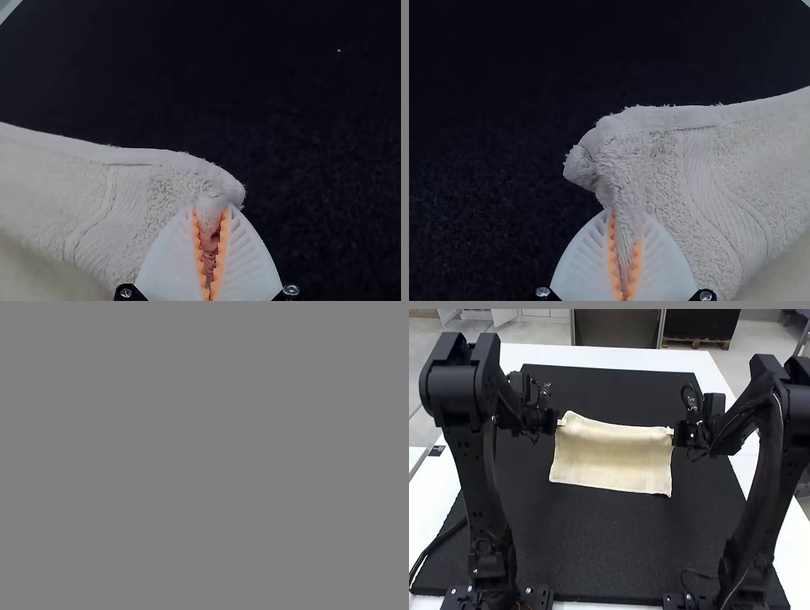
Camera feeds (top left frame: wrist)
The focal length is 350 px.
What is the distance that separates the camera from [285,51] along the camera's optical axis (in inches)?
10.47

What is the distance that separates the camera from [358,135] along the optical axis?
207 millimetres

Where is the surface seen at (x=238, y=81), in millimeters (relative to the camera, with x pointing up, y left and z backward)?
(58, -26, -263)

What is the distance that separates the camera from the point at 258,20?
0.299 meters

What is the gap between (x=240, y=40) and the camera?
290 mm

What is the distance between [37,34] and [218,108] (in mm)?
394

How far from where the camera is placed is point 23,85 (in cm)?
38.6

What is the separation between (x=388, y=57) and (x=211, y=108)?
0.152m

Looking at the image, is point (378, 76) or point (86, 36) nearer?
point (378, 76)

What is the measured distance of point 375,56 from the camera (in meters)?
0.235

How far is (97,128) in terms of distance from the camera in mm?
286

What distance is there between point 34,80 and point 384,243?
1.346 ft

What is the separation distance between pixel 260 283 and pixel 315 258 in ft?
0.361

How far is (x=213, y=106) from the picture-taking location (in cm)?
25.7

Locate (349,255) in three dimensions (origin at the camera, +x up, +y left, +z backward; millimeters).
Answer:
(-55, -80, -169)

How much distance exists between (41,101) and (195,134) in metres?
0.207

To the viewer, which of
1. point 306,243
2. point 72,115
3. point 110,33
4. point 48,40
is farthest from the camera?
point 48,40

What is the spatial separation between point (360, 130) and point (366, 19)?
0.418 feet

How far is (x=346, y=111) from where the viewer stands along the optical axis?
219mm

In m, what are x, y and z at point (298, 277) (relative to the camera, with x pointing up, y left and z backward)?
(-0.066, -0.051, -0.173)

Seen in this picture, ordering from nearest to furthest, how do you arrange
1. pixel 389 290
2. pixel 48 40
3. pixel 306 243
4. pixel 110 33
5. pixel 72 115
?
pixel 389 290 < pixel 306 243 < pixel 72 115 < pixel 110 33 < pixel 48 40

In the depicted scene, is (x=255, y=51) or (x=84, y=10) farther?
(x=84, y=10)

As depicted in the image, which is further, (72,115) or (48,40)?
(48,40)
